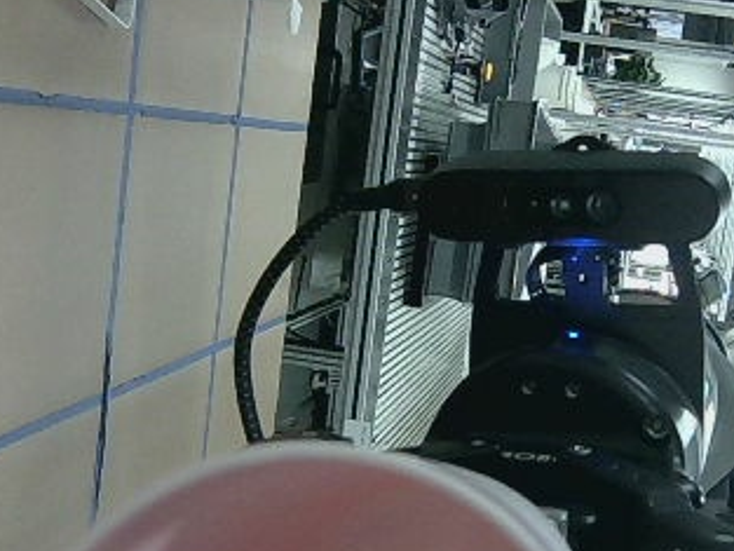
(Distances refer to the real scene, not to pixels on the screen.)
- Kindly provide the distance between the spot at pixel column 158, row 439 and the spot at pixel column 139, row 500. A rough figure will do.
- Somewhere around 92cm.
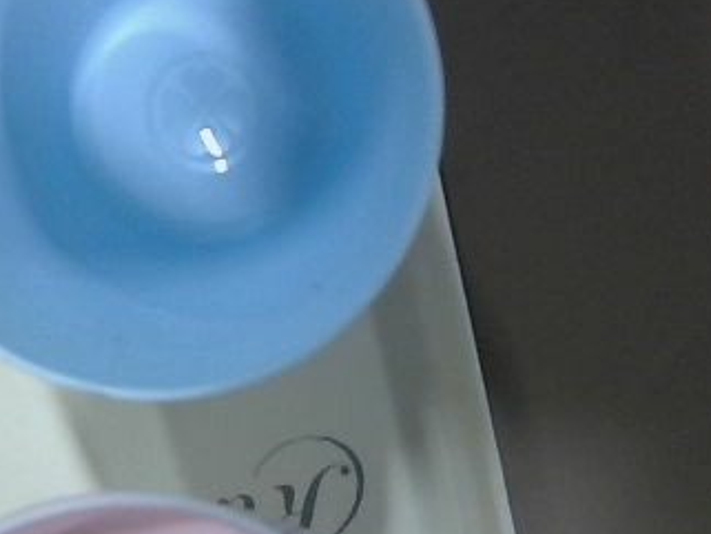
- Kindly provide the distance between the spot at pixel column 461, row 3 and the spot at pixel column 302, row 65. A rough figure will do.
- Somewhere around 4cm.
